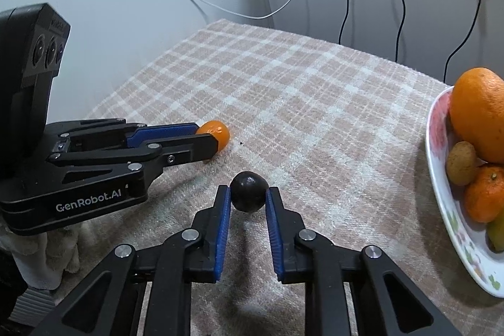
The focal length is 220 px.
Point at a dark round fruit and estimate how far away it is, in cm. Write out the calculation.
Location: (248, 196)
Edges: (243, 212), (252, 171)
Size in pixels = sqrt((252 - 243)^2 + (212 - 171)^2) = 42 px
Real size: about 2.5 cm
Distance = focal length * real size / size in pixels = 220 * 2.5 / 42 = 13.1 cm
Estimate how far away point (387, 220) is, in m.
0.110
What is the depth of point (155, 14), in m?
0.309
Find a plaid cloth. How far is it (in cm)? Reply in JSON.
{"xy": [297, 98], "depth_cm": 19.6}
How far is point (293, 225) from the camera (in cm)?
8.6
